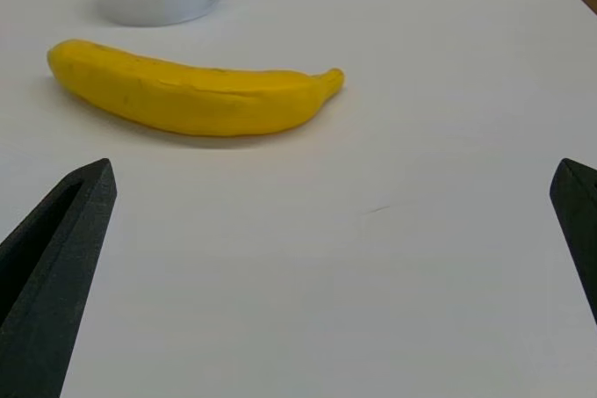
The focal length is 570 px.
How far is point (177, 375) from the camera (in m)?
0.247
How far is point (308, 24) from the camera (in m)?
0.489
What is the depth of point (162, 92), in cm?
34.1
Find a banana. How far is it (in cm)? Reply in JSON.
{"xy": [193, 100], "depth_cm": 34.0}
